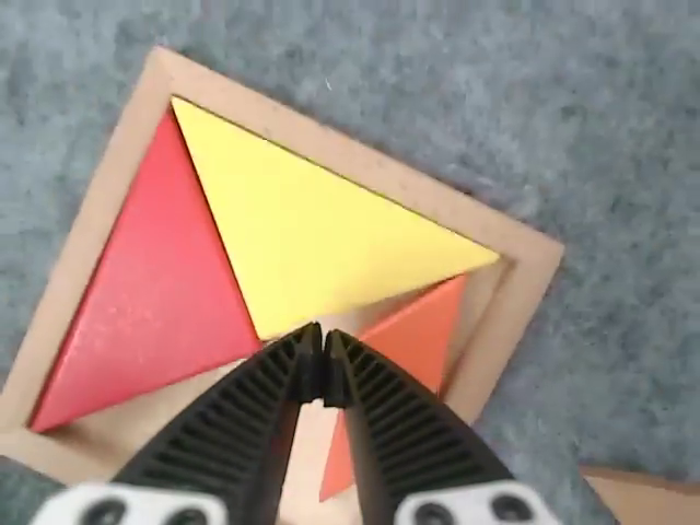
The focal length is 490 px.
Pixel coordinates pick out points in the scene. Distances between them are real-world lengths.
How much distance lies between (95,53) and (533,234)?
0.131m

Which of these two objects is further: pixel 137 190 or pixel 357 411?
pixel 137 190

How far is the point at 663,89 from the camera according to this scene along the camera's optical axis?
0.453 feet

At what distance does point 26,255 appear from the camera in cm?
14.3

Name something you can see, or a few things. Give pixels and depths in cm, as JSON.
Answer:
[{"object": "tray", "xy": [524, 296], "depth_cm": 13.3}, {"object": "red triangle", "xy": [153, 307], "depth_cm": 13.3}]

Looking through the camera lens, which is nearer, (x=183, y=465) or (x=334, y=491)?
(x=183, y=465)

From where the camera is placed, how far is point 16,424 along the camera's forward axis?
0.137 metres

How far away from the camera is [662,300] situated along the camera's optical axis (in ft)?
0.467

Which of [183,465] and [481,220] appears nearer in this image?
[183,465]

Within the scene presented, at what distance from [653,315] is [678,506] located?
0.053 meters

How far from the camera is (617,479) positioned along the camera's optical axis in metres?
0.140

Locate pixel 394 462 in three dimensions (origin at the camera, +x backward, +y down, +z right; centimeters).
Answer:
(-8.3, 3.4, 0.6)

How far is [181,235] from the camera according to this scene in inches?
5.15

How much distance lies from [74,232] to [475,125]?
113 mm

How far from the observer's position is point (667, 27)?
0.137 meters

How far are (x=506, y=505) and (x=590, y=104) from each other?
11.1 cm

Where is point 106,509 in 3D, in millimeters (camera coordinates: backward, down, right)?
(-71, 35, -36)

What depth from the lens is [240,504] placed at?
73mm
